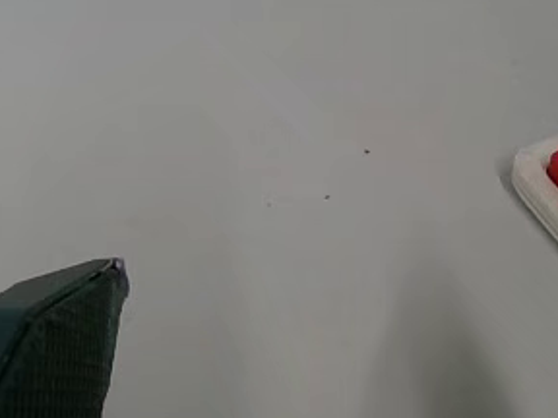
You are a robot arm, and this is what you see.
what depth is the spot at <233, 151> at Maybe 212mm.
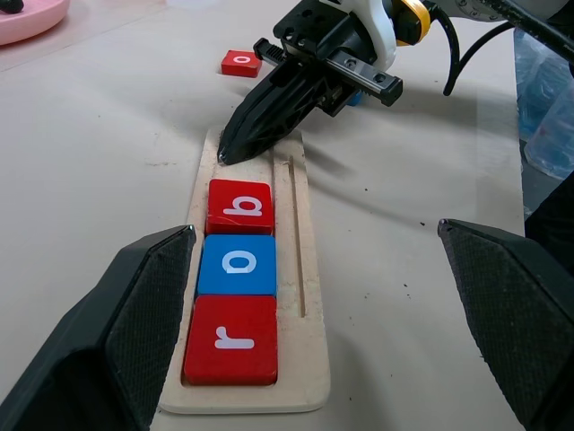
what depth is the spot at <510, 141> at Maybe 259mm.
